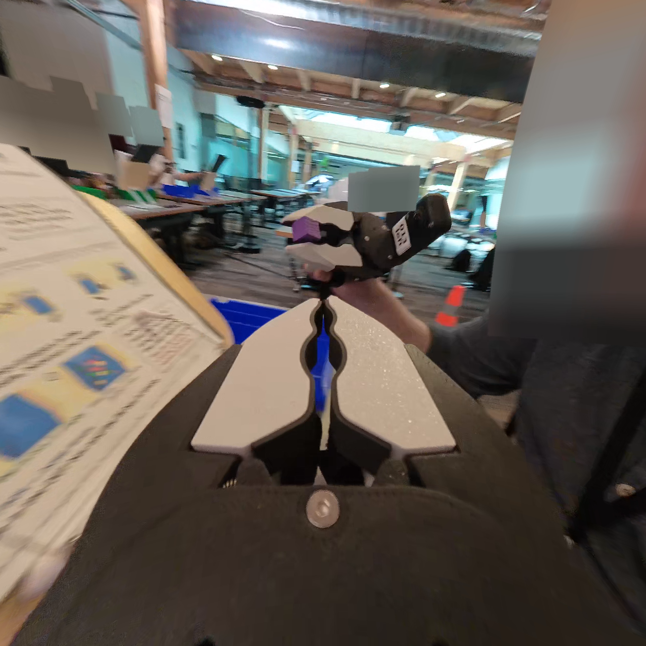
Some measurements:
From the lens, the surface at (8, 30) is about 4.5 metres away.
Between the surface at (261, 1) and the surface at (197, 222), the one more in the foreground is the surface at (261, 1).
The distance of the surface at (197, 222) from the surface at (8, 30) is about 4.5 metres.
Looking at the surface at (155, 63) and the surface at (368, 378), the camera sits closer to the surface at (368, 378).
